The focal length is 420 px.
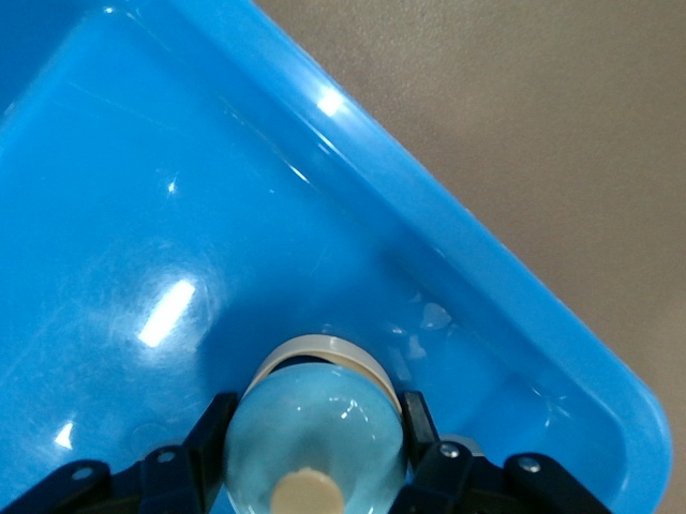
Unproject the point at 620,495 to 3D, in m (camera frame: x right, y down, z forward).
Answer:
(0.089, 0.077, 0.133)

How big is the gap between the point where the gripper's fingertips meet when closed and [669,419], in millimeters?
141

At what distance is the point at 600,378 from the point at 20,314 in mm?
198

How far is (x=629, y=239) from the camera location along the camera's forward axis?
153 millimetres

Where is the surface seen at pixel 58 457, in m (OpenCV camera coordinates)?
(-0.111, 0.077, 0.159)

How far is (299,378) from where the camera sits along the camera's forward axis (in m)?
0.13

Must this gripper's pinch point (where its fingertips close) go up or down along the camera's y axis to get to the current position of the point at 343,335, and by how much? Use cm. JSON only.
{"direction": "up", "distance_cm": 3.1}

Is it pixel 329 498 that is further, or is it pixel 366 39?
pixel 366 39

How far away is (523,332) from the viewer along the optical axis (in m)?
0.12

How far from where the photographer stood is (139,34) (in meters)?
0.13

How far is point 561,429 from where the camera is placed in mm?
150

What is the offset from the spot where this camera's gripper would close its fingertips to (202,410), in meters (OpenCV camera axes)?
(-0.044, -0.002, -0.006)

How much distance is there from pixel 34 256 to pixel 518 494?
0.17 m

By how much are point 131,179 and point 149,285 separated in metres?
0.04

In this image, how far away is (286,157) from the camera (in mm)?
140

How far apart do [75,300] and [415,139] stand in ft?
0.44

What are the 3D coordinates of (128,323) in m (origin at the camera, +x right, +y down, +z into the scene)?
(-0.079, 0.024, 0.150)

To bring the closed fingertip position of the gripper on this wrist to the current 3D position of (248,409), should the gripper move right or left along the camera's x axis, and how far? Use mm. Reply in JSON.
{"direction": "left", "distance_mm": 19}

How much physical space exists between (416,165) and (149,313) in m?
0.11

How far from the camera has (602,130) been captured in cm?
14.6

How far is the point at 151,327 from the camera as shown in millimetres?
151

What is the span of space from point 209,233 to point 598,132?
142mm

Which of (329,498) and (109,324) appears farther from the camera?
(109,324)

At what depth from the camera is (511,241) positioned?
0.498ft

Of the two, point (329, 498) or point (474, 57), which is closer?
point (329, 498)
